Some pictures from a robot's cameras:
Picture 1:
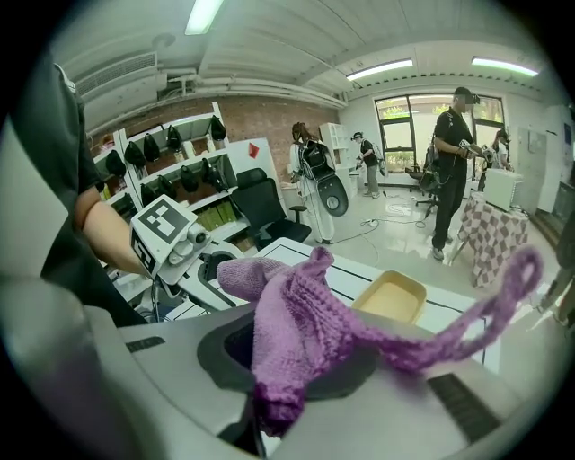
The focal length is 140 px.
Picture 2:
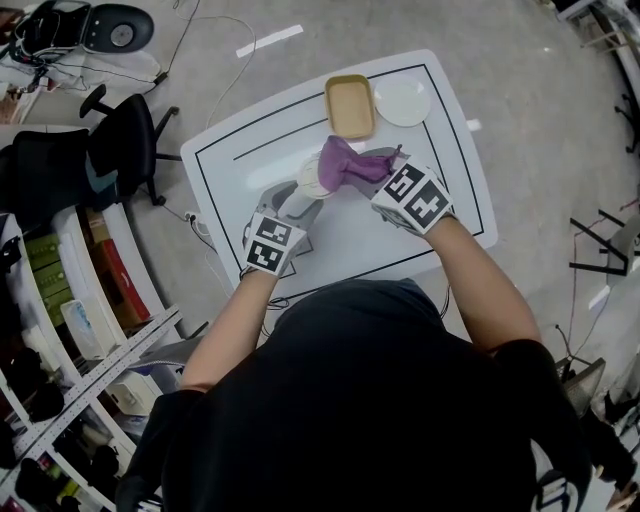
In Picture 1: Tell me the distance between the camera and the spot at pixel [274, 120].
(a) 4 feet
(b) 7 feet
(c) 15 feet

b

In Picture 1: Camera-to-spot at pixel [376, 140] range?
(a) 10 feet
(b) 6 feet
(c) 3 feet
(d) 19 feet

a

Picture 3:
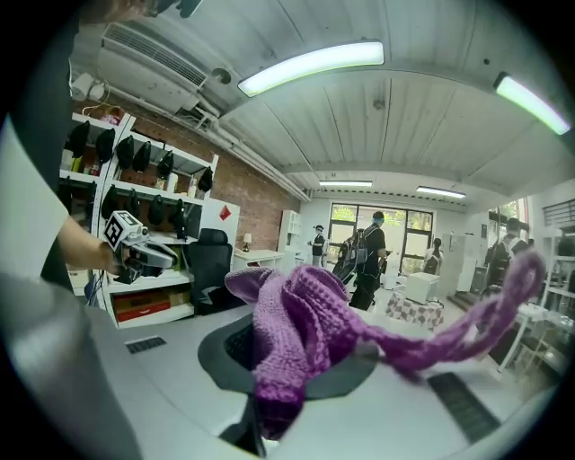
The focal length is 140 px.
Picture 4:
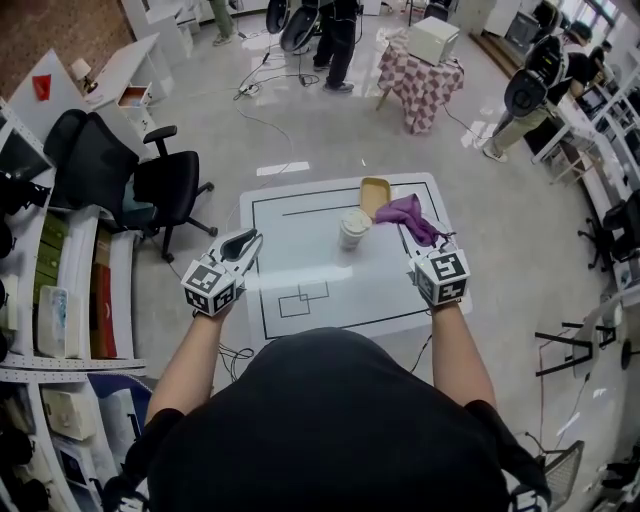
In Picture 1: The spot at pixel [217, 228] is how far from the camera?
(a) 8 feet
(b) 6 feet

b

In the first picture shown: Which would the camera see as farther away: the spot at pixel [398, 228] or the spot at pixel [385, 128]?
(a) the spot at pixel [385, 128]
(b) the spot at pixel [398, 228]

a

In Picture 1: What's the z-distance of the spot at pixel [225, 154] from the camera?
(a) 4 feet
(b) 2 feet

a

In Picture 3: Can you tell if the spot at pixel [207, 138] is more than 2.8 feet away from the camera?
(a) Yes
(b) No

a

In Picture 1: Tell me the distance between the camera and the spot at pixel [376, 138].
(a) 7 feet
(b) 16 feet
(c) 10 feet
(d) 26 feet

c

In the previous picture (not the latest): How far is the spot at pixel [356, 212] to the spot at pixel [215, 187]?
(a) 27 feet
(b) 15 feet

b

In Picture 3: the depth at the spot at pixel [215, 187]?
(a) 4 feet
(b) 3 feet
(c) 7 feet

c

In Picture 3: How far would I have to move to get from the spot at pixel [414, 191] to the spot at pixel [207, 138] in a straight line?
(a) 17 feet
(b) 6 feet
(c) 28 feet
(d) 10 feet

a

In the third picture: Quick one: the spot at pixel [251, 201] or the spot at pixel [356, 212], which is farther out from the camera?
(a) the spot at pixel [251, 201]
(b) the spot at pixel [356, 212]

b

